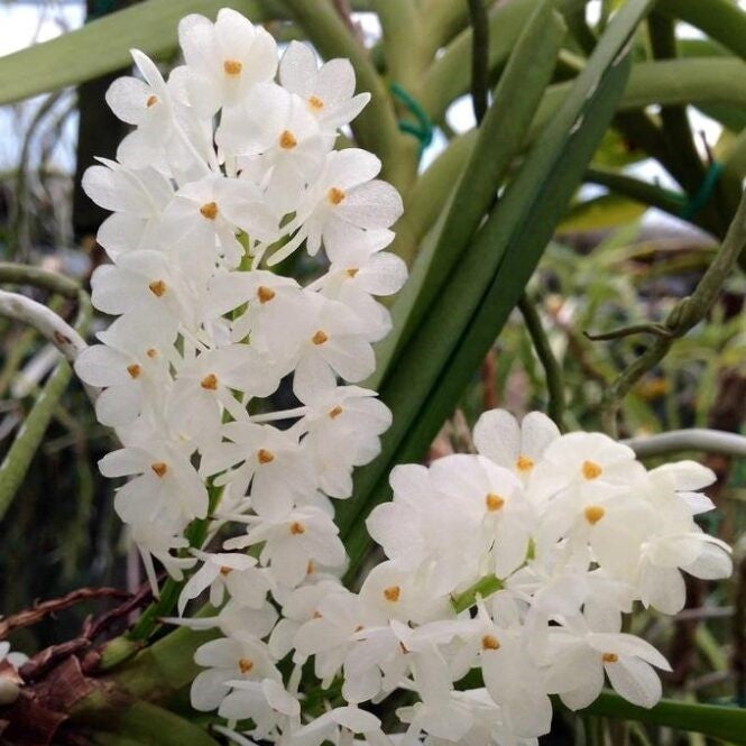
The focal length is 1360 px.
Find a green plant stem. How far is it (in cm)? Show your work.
Position in the image: (171, 583)
Edges: (132, 648), (221, 487)
Apparent size = sqrt((221 - 132)^2 + (648 - 487)^2) = 184 px
Actual size: about 4.4 cm
Depth = focal length * actual size / apparent size = 1360 * 4.4 / 184 = 32.5 cm
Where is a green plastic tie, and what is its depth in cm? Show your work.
Position in the image: (418, 114)
Edges: (397, 83), (427, 145)
Apparent size = sqrt((427 - 397)^2 + (145 - 83)^2) = 69 px
Actual size: about 2.1 cm
Depth = focal length * actual size / apparent size = 1360 * 2.1 / 69 = 41.4 cm
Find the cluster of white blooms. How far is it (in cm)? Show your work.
Position in the image: (237, 310)
Edges: (237, 601), (241, 18)
Apparent size = sqrt((241 - 237)^2 + (601 - 18)^2) = 583 px
Actual size: about 12.3 cm
Depth = focal length * actual size / apparent size = 1360 * 12.3 / 583 = 28.7 cm
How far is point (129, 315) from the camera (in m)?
0.28
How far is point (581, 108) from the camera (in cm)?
37.0
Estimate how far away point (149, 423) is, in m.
0.29
